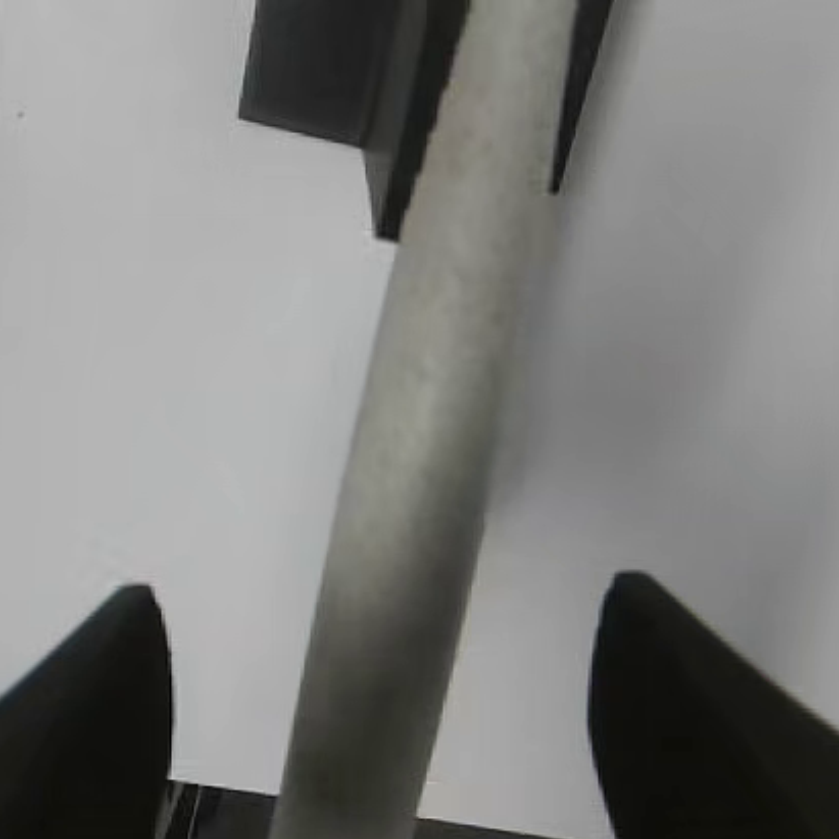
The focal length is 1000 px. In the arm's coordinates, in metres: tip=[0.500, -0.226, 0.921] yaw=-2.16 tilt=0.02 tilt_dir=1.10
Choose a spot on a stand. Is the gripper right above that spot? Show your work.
Stand: pixel (335, 62)
Going straight down, the gripper lands at: (388, 662)
Gap right in the image ≈ -0.012 m
Gap up in the image ≈ 0.059 m
Image right, in the arm's axes = (cos(yaw), sin(yaw)) = (cos(-2.16), sin(-2.16)) = (-0.556, -0.831)
Image up, in the arm's axes = (-sin(yaw), cos(yaw)) = (0.831, -0.556)
Move = gap right * image right + gap up * image up = -0.012 * (-0.556, -0.831) + 0.059 * (0.831, -0.556) = (0.056, -0.023) m
Target = tip + move = (0.500, -0.226) + (0.056, -0.023) = (0.556, -0.249) m
Distance to move = sqrt(0.056^2 + (-0.023)^2) = 0.061 m
Lined up (within 0.02 m)? 0.061 >= 0.02, so no
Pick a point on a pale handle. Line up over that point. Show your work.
Pale handle: pixel (425, 452)
Going straight down, the gripper lands at: (388, 662)
Gap right in the image ≈ 0.004 m
Gap up in the image ≈ 0.028 m
Image right, in the arm's axes = (cos(yaw), sin(yaw)) = (cos(-2.16), sin(-2.16)) = (-0.556, -0.831)
Image up, in the arm's axes = (-sin(yaw), cos(yaw)) = (0.831, -0.556)
Move = gap right * image right + gap up * image up = 0.004 * (-0.556, -0.831) + 0.028 * (0.831, -0.556) = (0.021, -0.019) m
Target = tip + move = (0.500, -0.226) + (0.021, -0.019) = (0.521, -0.245) m
Distance to move = sqrt(0.021^2 + (-0.019)^2) = 0.028 m
Lined up to begin with (within 0.02 m)? 0.028 >= 0.02, so no
